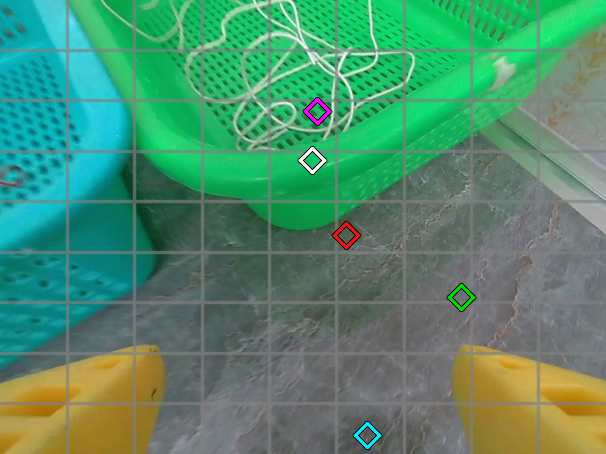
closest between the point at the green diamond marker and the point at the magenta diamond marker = The point at the green diamond marker.
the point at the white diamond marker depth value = 4 inches.
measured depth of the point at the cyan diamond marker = 6 inches.
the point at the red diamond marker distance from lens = 8 inches.
